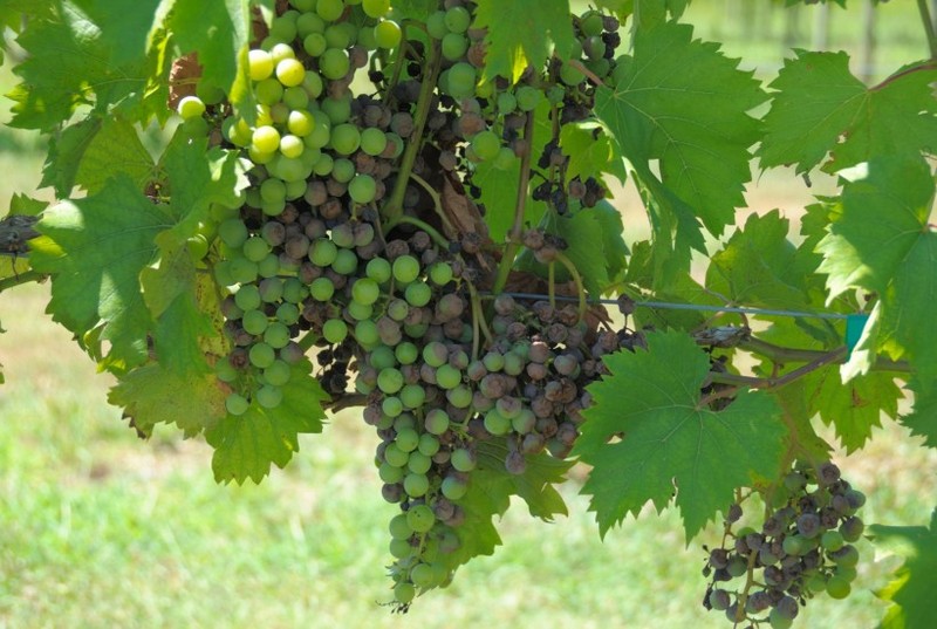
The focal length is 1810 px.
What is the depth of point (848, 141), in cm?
114.3
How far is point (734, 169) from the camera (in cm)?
98.2
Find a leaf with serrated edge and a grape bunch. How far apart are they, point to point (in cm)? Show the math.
Leaf with serrated edge: at (671, 436), depth: about 95.0 cm
Grape bunch: at (788, 549), depth: about 102.2 cm
Gap in the image plane: about 10.2 cm
Depth gap = 102.2 - 95.0 = 7.2 cm
Straight-line distance = sqrt(gap in the image plane^2 + depth gap^2) = sqrt(10.2^2 + 7.2^2) = 12.5 cm
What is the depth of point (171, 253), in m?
0.93
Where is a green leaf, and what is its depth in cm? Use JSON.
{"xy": [684, 118], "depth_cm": 98.3}
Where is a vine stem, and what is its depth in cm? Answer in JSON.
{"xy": [518, 210], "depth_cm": 97.2}
